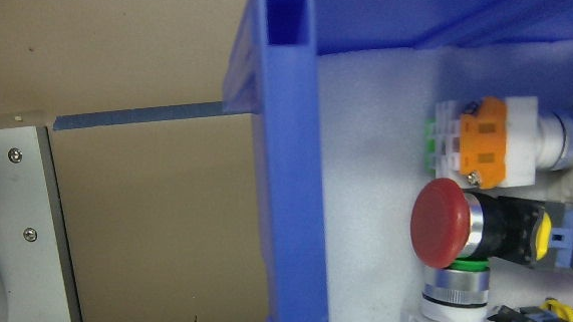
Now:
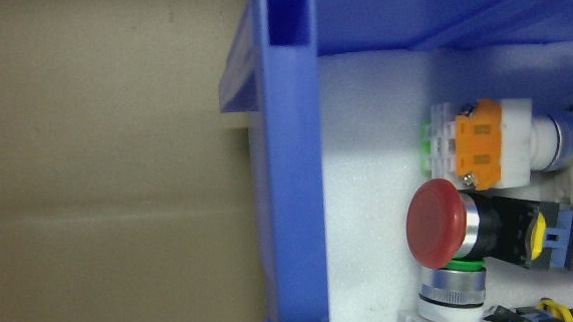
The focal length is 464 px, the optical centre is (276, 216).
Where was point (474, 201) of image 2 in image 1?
moved
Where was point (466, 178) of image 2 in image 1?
moved
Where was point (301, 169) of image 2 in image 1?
moved
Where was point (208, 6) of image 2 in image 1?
out of view
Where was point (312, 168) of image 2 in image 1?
moved
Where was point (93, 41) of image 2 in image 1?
out of view
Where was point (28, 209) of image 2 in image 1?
out of view
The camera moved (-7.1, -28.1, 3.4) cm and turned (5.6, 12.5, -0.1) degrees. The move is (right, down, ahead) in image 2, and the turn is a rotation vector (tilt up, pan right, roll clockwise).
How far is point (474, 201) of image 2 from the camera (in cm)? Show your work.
Match in image 1: it moved, so can't triangulate
Depth by eye ≈ 18.7 cm
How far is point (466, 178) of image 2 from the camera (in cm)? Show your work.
Match in image 1: it moved, so can't triangulate
Depth by eye ≈ 18.9 cm
